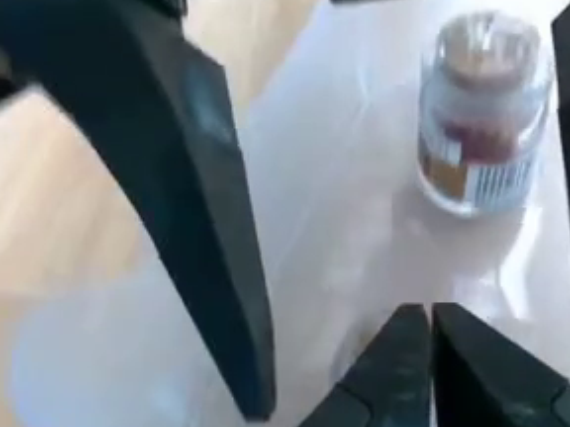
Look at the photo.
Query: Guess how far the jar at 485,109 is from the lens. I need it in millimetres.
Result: 180 mm or so.
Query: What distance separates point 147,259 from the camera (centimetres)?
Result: About 23.4 cm.
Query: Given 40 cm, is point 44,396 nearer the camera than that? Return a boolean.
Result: true
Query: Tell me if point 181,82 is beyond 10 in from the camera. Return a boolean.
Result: false
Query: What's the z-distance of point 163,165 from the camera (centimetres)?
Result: Roughly 10.2 cm from the viewpoint.
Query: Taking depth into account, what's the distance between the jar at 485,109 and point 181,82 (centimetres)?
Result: Somewhere around 10.4 cm.
